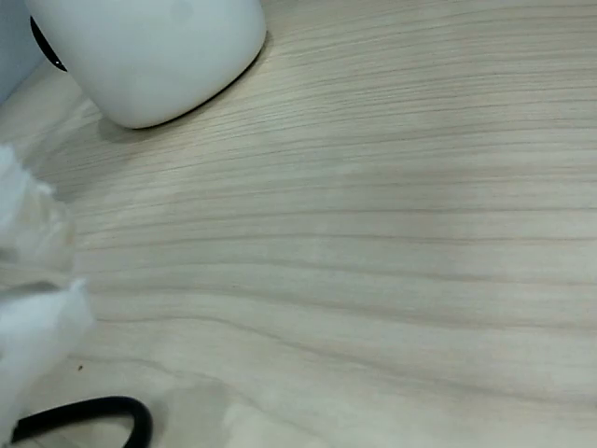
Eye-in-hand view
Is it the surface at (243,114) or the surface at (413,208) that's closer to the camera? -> the surface at (413,208)
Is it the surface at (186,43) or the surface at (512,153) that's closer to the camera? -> the surface at (512,153)
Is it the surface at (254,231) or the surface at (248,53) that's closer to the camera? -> the surface at (254,231)
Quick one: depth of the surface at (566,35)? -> 6.3 centimetres
